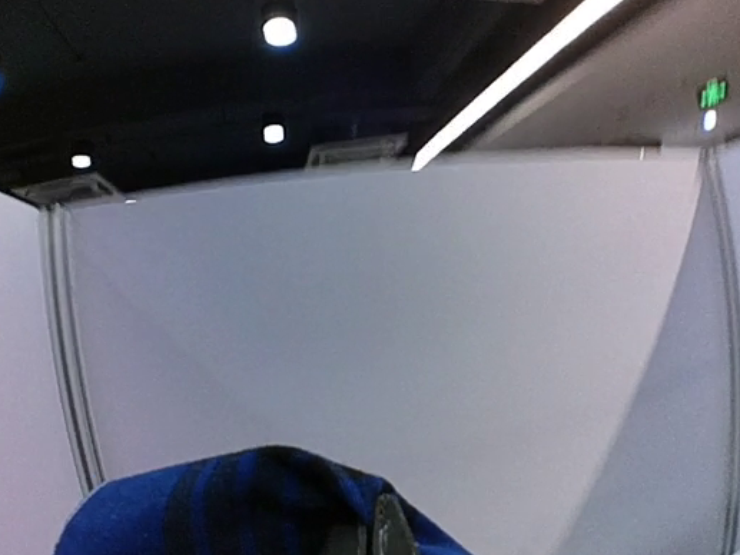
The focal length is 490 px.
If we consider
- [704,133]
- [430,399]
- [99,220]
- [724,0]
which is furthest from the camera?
[704,133]

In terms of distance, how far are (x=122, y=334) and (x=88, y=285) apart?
0.083m

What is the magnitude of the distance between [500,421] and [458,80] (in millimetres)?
2762

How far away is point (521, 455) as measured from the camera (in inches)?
28.37

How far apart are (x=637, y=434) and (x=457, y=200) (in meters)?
0.547

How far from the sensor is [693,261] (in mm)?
827

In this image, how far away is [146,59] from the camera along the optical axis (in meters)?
2.700

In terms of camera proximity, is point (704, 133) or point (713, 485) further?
point (704, 133)

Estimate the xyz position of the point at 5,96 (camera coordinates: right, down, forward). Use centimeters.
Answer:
(-266.2, -130.0, 269.1)

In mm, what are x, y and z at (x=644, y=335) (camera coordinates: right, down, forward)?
(499, 108, 787)

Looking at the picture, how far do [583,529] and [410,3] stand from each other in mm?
2683

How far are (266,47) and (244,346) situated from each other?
2692mm

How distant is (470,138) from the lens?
3.147m

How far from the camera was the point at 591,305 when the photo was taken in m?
0.761

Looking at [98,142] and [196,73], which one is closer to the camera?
[196,73]

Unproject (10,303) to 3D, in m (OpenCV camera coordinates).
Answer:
(-0.417, 0.034, 0.460)

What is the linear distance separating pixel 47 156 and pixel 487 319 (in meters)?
4.084

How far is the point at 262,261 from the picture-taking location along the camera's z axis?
2.128 ft

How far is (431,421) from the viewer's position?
69.1 cm

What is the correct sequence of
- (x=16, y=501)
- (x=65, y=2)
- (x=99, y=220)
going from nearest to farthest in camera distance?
(x=16, y=501), (x=99, y=220), (x=65, y=2)

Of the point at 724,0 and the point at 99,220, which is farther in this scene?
the point at 724,0

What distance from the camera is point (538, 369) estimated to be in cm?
73.3

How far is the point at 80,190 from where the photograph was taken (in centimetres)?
366.2
